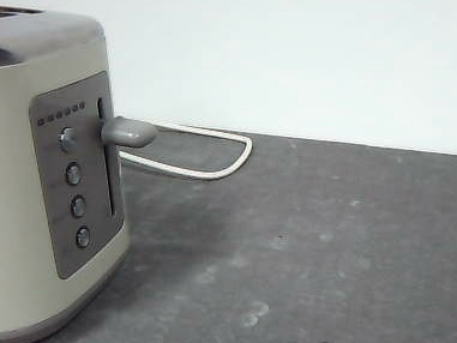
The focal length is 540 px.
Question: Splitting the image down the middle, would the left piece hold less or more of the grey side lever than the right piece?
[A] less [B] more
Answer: B

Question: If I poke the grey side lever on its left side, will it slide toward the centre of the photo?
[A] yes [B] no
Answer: A

